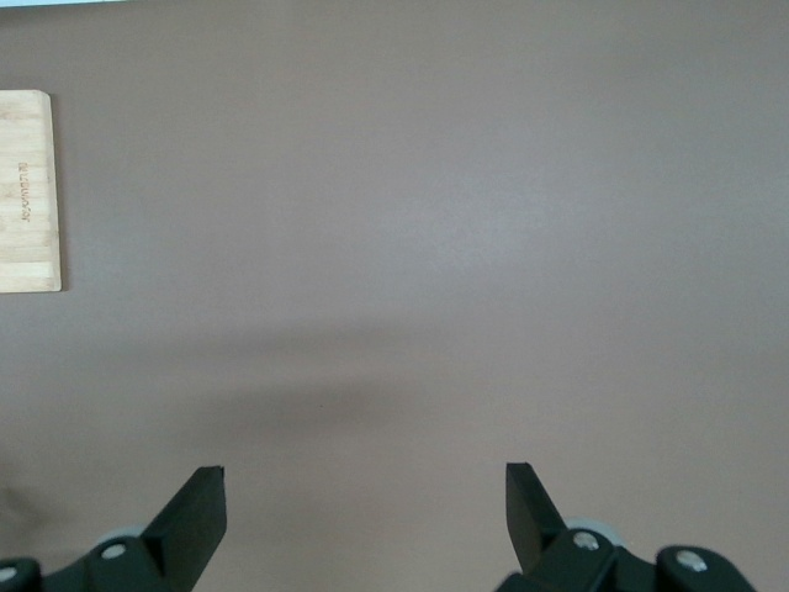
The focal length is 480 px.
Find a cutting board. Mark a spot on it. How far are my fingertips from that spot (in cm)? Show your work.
Where the fingertips would meet: at (366, 471), depth ≈ 16.4 cm
Cutting board: at (28, 197), depth ≈ 57.4 cm
Forward = object depth − fingertip depth = 57.4 − 16.4 = 41.0 cm
Right of the fingertips ≈ -43.7 cm
Down from the fingertips ≈ -18.1 cm
Distance = √(forward² + right² + down²) = √(41.0² + (-43.7)² + (-18.1)²) = 62.6 cm
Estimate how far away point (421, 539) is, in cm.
60.4
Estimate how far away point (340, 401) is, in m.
0.597
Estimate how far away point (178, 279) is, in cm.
59.2
